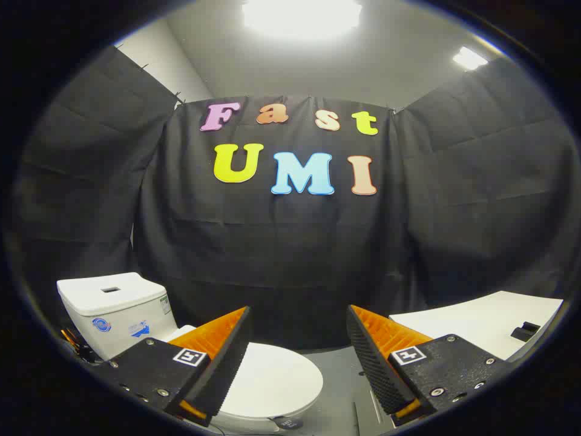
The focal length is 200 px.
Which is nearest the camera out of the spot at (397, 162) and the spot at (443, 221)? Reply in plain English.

Looks like the spot at (443, 221).

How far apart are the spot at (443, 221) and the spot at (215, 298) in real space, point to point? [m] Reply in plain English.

Looks like 1.358 metres.

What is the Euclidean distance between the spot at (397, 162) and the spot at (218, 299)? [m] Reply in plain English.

I get 1.522 metres.

